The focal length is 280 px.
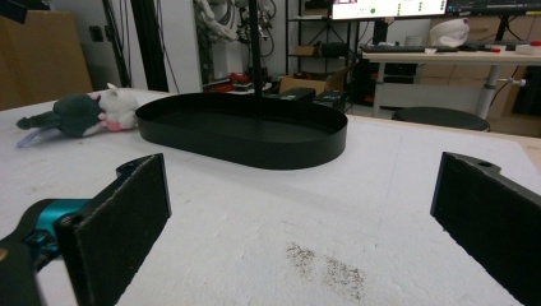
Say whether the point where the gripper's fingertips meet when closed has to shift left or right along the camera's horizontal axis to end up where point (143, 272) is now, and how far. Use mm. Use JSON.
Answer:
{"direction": "left", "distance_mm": 85}

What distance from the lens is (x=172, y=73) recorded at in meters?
2.28

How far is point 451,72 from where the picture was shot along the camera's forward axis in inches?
79.19

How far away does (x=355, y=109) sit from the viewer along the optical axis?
9.054ft

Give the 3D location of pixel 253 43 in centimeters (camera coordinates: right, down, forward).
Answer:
(-2.3, -14.8, 37.8)

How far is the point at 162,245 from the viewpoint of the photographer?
18.7cm

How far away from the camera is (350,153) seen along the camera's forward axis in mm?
311

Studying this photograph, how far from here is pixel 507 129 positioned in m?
2.02

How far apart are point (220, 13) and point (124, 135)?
2.89m

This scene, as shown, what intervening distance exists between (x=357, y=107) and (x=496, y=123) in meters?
1.14

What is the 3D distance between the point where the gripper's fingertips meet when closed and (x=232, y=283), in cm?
8.8

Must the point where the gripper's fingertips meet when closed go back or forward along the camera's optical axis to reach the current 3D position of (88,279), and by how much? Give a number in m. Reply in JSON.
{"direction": "back", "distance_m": 0.058}

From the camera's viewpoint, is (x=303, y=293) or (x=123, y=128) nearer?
(x=303, y=293)

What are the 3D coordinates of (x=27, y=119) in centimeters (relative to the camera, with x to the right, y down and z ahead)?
(-29.9, -4.1, 33.8)

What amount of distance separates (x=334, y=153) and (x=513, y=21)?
94.33 inches

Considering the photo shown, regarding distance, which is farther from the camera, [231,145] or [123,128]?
[123,128]

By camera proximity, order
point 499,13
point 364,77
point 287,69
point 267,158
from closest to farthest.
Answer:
point 267,158 → point 499,13 → point 364,77 → point 287,69

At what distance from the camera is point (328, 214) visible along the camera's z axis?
21.2cm

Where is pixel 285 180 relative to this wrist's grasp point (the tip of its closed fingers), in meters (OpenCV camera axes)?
(0.005, 0.020, 0.149)

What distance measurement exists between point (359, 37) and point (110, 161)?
10.191ft

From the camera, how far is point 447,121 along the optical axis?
3.210ft

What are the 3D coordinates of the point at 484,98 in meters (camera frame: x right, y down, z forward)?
(1.192, -0.300, 1.533)

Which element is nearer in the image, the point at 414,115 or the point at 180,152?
the point at 180,152

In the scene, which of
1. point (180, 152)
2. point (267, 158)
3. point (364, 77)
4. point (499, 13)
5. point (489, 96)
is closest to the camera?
point (267, 158)

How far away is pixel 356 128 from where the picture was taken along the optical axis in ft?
1.27

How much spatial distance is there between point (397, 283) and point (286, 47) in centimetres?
330.6

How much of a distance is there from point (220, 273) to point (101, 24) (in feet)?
7.83
